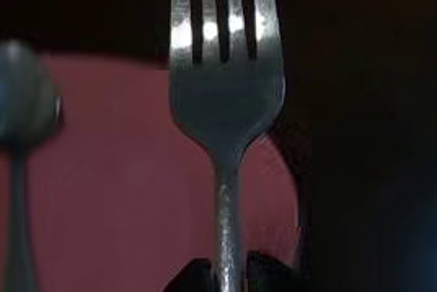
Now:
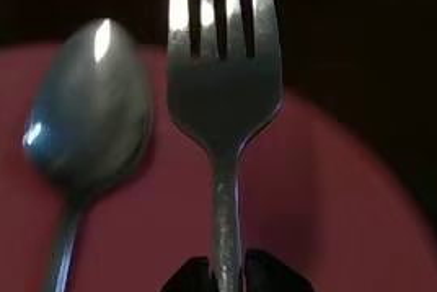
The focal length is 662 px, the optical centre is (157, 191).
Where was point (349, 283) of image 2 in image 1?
hidden
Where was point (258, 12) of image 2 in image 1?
moved
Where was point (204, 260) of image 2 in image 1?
on the gripper
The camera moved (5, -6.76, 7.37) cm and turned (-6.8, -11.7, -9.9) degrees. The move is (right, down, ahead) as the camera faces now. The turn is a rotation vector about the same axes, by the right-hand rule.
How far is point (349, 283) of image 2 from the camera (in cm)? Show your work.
In image 1: hidden, so can't triangulate
Depth ≈ 15.8 cm
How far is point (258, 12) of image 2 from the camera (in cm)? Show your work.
In image 1: it moved, so can't triangulate
Depth ≈ 13.3 cm
